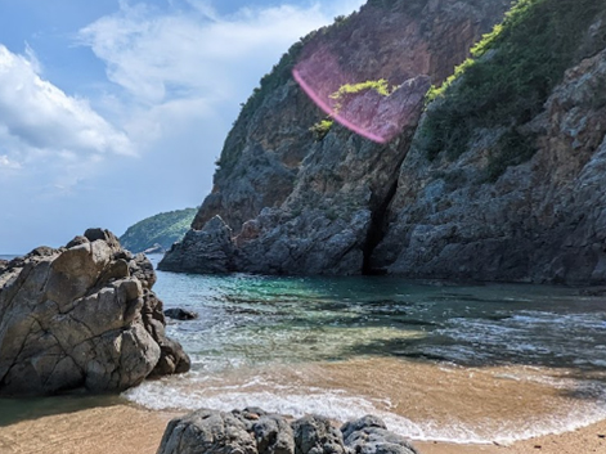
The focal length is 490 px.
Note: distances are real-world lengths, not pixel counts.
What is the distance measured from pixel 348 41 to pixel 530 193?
49.3 meters

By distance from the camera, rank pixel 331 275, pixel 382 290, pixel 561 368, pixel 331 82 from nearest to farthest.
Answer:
pixel 561 368 < pixel 382 290 < pixel 331 275 < pixel 331 82

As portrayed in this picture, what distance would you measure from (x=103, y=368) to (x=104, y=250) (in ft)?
9.95

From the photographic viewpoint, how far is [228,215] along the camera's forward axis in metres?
75.8

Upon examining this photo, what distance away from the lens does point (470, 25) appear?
6458 cm

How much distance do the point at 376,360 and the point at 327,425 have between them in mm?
6550

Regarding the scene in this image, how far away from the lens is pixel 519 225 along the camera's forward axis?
3707 centimetres

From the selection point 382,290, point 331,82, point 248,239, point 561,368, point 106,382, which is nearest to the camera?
point 106,382

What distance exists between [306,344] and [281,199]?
2219 inches

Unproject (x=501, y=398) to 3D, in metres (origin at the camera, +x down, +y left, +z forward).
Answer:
(3.14, -3.58, 9.46)

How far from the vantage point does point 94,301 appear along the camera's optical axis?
1050cm

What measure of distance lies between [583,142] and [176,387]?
32.6m

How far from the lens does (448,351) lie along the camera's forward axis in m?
13.6

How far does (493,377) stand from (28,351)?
9.89 metres

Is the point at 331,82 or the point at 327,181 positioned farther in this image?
the point at 331,82

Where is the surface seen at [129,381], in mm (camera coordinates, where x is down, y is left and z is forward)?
(3324, 3735, 10156)

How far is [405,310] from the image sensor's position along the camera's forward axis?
22.5 meters

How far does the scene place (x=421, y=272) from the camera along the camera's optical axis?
4202 centimetres

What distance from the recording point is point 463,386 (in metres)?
10.2

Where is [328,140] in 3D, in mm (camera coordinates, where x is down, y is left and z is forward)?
(-9744, -2738, 56905)

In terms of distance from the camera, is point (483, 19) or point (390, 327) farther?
point (483, 19)

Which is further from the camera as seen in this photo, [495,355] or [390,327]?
[390,327]

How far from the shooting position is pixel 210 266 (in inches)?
2173
